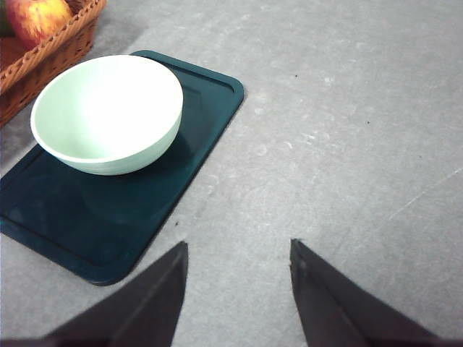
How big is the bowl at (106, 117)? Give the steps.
Real span ≈ 13.1 cm
Edges: (31, 114), (181, 114)
Apparent span = 181 − 31 = 150 px
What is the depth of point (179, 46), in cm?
44.2
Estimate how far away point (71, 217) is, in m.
0.300
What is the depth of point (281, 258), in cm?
28.5
